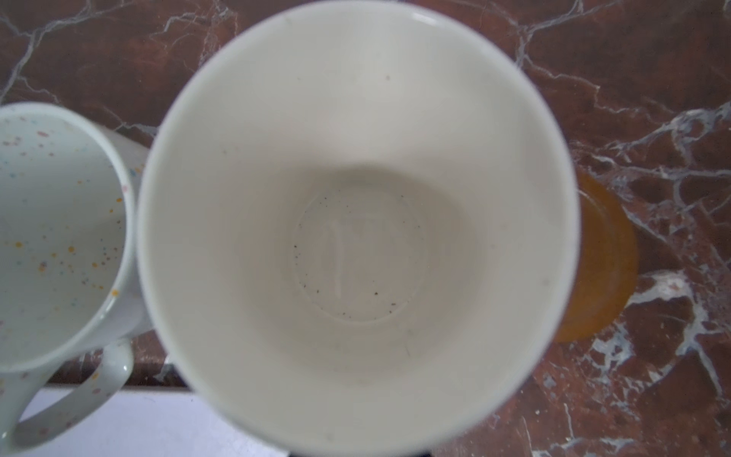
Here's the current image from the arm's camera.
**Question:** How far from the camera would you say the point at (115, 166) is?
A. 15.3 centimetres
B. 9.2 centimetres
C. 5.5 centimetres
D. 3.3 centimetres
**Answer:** B

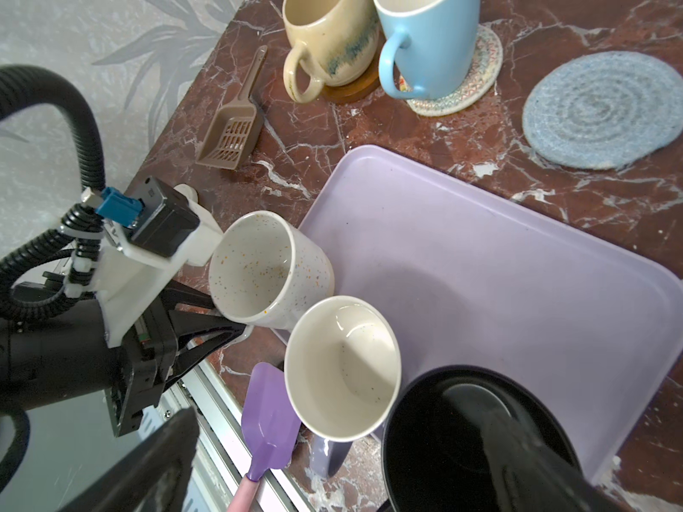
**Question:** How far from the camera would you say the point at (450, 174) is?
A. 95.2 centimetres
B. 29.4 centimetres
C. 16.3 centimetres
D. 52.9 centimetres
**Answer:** B

